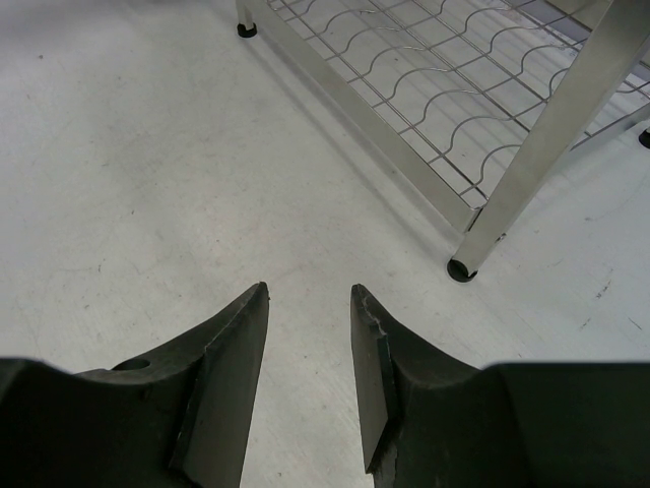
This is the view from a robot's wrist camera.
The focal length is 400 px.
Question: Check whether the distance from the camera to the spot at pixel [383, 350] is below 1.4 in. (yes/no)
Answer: No

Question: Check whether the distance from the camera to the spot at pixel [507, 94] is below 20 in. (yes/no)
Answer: Yes

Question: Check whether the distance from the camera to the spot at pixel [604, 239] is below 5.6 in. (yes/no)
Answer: No

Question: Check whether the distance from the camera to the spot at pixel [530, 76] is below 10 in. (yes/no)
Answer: No

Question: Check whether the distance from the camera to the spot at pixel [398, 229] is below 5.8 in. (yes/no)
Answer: No

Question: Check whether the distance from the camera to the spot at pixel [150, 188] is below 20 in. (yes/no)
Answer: Yes

